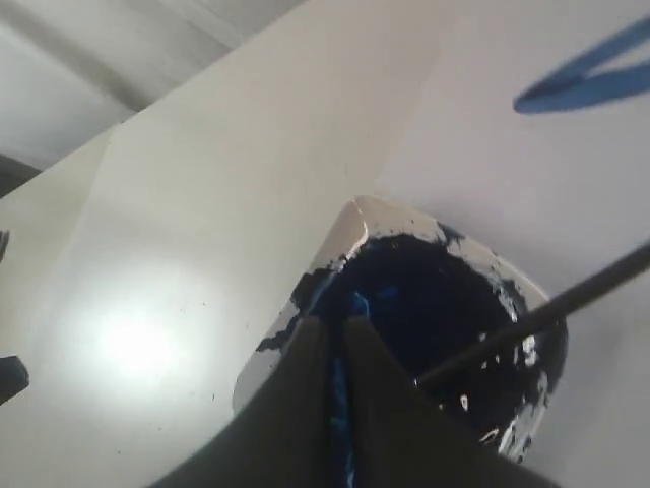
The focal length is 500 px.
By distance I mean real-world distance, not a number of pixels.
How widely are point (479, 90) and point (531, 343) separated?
0.719 feet

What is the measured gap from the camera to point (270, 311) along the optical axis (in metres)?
0.512

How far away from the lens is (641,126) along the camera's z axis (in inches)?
12.31

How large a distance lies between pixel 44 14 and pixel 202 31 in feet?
1.251

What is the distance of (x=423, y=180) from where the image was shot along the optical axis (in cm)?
42.9

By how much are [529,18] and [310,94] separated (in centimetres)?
28.3

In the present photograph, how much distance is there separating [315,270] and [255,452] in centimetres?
39.0

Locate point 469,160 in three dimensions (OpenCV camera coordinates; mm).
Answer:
(116, -50, 401)

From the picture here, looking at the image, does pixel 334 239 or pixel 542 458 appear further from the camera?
pixel 334 239

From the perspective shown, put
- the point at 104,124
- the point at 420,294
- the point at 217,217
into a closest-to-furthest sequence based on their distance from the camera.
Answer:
1. the point at 420,294
2. the point at 217,217
3. the point at 104,124

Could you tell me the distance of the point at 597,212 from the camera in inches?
12.32

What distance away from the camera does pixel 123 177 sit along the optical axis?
1072mm

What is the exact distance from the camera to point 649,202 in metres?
0.294

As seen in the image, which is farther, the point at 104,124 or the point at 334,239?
the point at 104,124

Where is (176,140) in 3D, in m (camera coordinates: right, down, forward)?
(-0.270, -0.149, 0.917)

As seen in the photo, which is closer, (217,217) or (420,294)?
(420,294)

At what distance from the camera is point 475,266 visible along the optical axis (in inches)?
13.62

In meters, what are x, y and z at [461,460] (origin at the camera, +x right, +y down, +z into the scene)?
(0.017, 0.030, 0.063)

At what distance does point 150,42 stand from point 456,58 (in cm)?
87.8

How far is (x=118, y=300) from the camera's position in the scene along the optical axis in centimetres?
81.6

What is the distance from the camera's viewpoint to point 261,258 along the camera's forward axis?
0.564 m

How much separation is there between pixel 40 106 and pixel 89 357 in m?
1.094

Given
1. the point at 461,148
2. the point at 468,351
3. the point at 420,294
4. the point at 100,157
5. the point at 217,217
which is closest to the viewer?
the point at 468,351
